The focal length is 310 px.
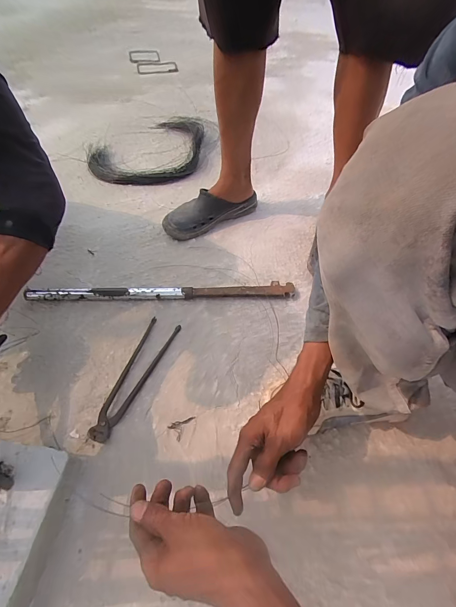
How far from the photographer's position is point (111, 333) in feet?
2.080

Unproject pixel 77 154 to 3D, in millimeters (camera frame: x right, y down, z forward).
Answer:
(-524, -521, 1086)

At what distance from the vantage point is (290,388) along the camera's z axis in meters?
0.392

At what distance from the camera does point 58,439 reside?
1.636 ft

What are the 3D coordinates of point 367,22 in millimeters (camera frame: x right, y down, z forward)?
(205, -411, 456)

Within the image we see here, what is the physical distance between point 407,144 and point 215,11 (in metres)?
0.522

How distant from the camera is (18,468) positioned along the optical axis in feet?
1.360

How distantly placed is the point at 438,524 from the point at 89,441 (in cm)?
52.1

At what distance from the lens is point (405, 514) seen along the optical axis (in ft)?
1.436

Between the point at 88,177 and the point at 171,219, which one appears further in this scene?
the point at 88,177

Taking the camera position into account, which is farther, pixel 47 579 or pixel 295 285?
pixel 295 285

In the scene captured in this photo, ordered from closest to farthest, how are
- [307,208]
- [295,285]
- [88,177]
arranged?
[295,285] < [307,208] < [88,177]

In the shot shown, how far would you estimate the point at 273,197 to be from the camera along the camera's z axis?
3.153 ft

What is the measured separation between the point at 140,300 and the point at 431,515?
61.4 centimetres

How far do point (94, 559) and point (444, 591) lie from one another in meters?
0.442

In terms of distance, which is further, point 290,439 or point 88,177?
point 88,177

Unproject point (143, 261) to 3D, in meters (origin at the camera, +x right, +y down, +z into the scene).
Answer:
(-0.211, -0.104, 0.775)

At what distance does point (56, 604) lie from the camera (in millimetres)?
379

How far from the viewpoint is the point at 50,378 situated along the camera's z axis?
57.2 centimetres

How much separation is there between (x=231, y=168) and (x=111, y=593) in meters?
0.824

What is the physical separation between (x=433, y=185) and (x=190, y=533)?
12.41 inches

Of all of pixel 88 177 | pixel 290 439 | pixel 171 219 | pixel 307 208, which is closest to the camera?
pixel 290 439

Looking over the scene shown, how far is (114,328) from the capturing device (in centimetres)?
64.4
